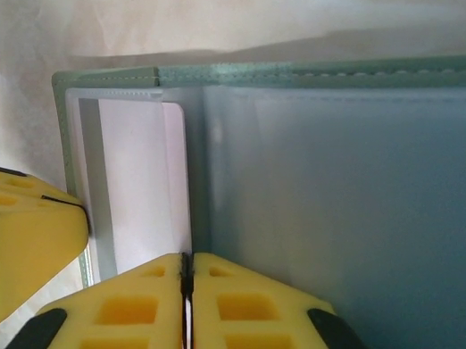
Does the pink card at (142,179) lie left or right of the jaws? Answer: left
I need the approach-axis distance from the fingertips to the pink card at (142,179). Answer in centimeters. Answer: 2.6 cm
